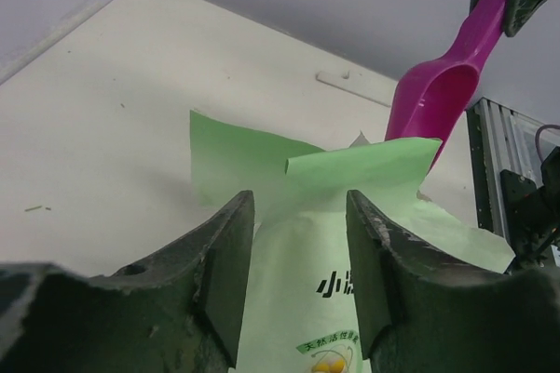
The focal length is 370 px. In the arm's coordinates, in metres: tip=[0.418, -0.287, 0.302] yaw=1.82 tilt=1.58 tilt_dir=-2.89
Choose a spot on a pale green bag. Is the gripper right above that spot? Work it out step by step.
Pale green bag: pixel (299, 324)
Where the gripper would land: (281, 230)
Error right in the image ≈ 0.017 m
Error up in the image ≈ -0.033 m
Image right, in the arm's axes = (cos(yaw), sin(yaw)) = (cos(1.82), sin(1.82)) = (-0.247, 0.969)
Image up, in the arm's axes = (-sin(yaw), cos(yaw)) = (-0.969, -0.247)
Move = error right * image right + error up * image up = 0.017 * (-0.247, 0.969) + (-0.033) * (-0.969, -0.247) = (0.028, 0.025) m
Goal = tip + move = (0.418, -0.287) + (0.028, 0.025) = (0.446, -0.262) m
Distance to move = sqrt(0.028^2 + 0.025^2) = 0.038 m
Lined up (within 0.02 m)? 0.038 >= 0.02, so no
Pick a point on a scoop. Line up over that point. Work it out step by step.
Scoop: pixel (433, 94)
Where the gripper would land: (281, 230)
Error right in the image ≈ 0.115 m
Error up in the image ≈ 0.127 m
Image right, in the arm's axes = (cos(yaw), sin(yaw)) = (cos(1.82), sin(1.82)) = (-0.247, 0.969)
Image up, in the arm's axes = (-sin(yaw), cos(yaw)) = (-0.969, -0.247)
Move = error right * image right + error up * image up = 0.115 * (-0.247, 0.969) + 0.127 * (-0.969, -0.247) = (-0.151, 0.080) m
Goal = tip + move = (0.418, -0.287) + (-0.151, 0.080) = (0.267, -0.207) m
Distance to move = sqrt((-0.151)^2 + 0.080^2) = 0.171 m
Lined up before moving (within 0.02 m)? 0.171 >= 0.02, so no
